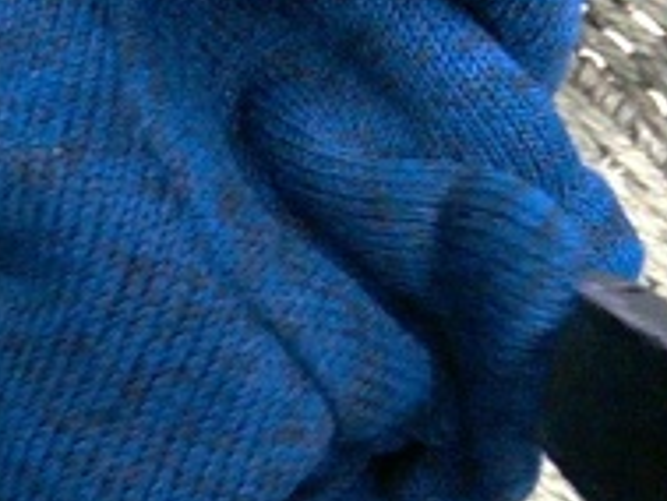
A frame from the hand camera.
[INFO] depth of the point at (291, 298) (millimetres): 88
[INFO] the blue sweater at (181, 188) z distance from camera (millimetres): 83
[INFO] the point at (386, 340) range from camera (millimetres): 94
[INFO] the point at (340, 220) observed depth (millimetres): 91
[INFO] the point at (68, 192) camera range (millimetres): 78
